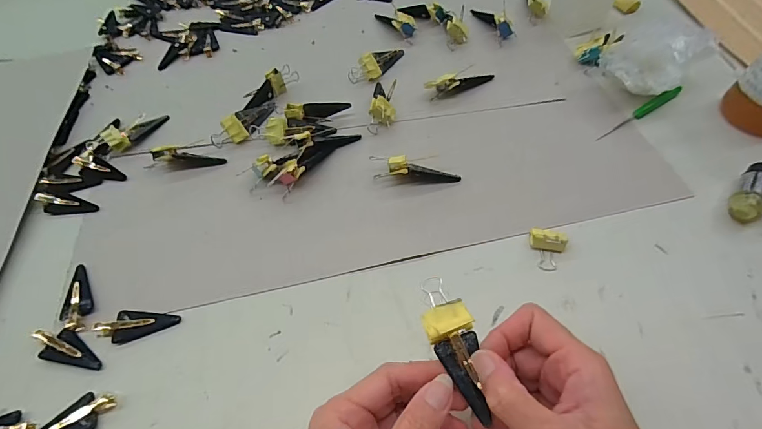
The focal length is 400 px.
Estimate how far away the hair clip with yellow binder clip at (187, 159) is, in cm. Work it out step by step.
Edge pixels: (151, 157), (227, 160)
Real span ≈ 7.7 cm
Apparent span = √((227 − 151)² + (160 − 157)²) = 76 px
Depth = focal length × real span ÷ apparent span = 400 × 7.7 ÷ 76 = 40.5 cm
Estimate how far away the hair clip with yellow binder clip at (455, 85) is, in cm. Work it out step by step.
Edge pixels: (431, 98), (494, 75)
Real span ≈ 7.5 cm
Apparent span = √((494 − 431)² + (98 − 75)²) = 67 px
Depth = focal length × real span ÷ apparent span = 400 × 7.5 ÷ 67 = 44.8 cm
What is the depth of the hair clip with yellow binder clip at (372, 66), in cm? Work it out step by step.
Edge pixels: (349, 80), (404, 51)
Real span ≈ 7.3 cm
Apparent span = √((404 − 349)² + (80 − 51)²) = 62 px
Depth = focal length × real span ÷ apparent span = 400 × 7.3 ÷ 62 = 47.1 cm
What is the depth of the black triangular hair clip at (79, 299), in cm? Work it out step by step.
Edge pixels: (86, 267), (66, 326)
Real span ≈ 5.1 cm
Apparent span = √((86 − 66)² + (326 − 267)²) = 62 px
Depth = focal length × real span ÷ apparent span = 400 × 5.1 ÷ 62 = 32.9 cm
